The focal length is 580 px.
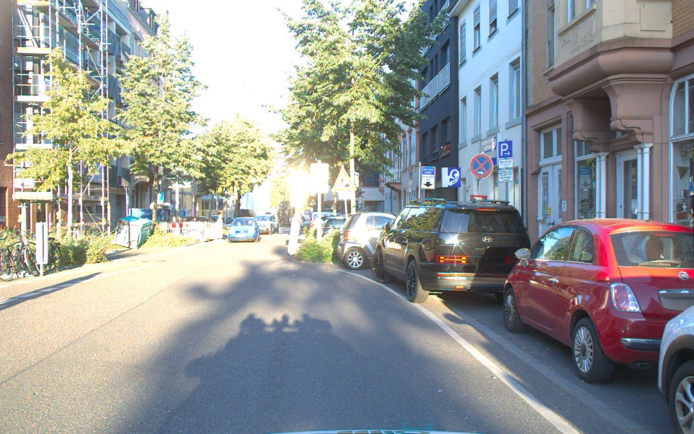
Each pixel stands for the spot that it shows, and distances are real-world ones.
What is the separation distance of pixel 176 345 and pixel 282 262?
459 inches

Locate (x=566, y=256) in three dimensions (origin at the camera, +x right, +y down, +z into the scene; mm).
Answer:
(2333, 444, 6363)

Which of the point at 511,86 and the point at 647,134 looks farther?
the point at 511,86

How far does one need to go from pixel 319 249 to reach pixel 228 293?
8489mm

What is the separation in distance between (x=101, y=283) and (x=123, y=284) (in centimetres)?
69

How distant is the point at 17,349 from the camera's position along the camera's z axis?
6.68 m

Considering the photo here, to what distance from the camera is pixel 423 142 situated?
34.4 m

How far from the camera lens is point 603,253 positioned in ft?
18.7

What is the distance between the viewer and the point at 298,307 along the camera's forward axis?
948 centimetres

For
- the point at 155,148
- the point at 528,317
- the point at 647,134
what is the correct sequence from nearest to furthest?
the point at 528,317, the point at 647,134, the point at 155,148

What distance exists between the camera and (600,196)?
13.2m

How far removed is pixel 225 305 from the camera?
951 centimetres

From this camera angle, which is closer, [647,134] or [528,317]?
[528,317]

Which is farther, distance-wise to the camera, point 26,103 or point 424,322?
point 26,103

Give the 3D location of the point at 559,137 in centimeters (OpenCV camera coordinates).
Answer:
(590, -207, 1666)

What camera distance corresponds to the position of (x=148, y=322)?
814 centimetres

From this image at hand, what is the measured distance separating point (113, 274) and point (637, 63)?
503 inches

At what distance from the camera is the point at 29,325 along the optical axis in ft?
26.5

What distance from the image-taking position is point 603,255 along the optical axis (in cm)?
568

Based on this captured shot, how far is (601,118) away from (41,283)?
13064mm

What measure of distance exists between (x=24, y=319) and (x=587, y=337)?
7.86 meters

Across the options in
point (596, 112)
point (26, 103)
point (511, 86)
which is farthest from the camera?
point (26, 103)

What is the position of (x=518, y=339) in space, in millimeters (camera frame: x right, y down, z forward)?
(2081, 1501, 7310)
